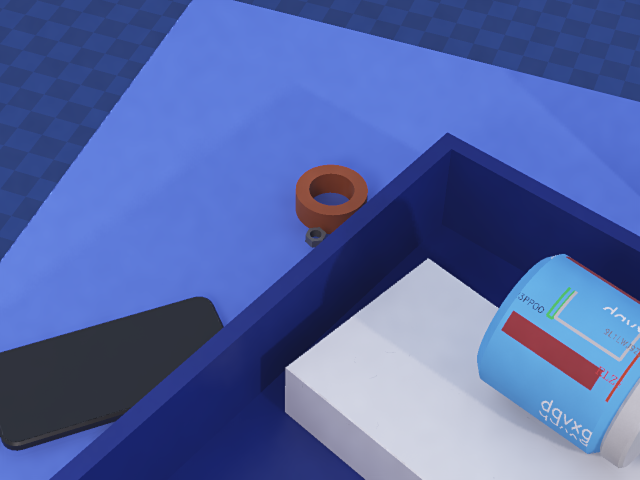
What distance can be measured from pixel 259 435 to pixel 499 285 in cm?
20.2

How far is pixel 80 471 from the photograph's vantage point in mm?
717

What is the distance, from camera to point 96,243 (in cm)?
93.4

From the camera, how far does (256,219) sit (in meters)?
0.954

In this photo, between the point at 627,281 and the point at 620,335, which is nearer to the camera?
the point at 620,335

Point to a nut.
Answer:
(315, 233)

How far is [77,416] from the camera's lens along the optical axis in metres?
0.823

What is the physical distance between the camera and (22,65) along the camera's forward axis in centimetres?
226.4

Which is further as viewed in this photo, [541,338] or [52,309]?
[52,309]

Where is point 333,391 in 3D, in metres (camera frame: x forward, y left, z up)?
(0.790, -0.008, -0.089)

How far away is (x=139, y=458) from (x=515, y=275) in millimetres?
301

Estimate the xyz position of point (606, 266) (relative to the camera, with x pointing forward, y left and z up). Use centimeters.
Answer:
(86.5, -18.4, -1.7)

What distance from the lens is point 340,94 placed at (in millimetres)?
1049

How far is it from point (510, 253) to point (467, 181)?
0.194 ft

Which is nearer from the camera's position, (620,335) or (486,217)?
(620,335)

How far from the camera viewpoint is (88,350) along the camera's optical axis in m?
0.858

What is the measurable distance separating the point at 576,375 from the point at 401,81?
0.407m

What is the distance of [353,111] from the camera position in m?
1.036
